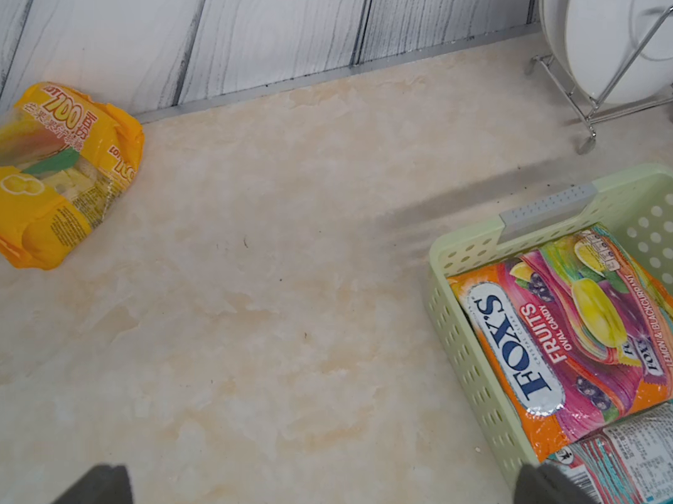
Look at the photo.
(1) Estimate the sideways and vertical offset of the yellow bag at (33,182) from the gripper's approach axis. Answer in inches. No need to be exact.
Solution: left: 10 inches, down: 2 inches
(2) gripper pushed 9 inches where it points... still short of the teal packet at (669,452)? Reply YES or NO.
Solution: NO
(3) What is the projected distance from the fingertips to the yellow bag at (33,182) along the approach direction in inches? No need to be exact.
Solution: 12 inches
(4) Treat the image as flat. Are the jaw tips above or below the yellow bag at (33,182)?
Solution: below
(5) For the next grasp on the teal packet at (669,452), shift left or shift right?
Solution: right
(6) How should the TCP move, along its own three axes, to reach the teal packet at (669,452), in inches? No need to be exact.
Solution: right: 10 inches, down: 6 inches, forward: 5 inches
